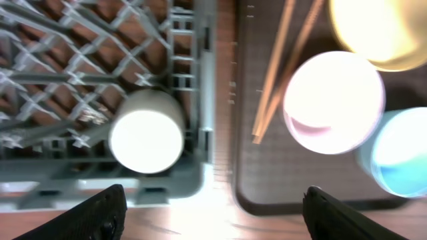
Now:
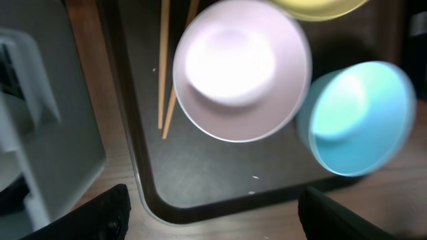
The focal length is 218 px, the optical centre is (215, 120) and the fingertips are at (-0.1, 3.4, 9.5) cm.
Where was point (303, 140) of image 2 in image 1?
[361, 164]
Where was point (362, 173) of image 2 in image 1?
[412, 195]
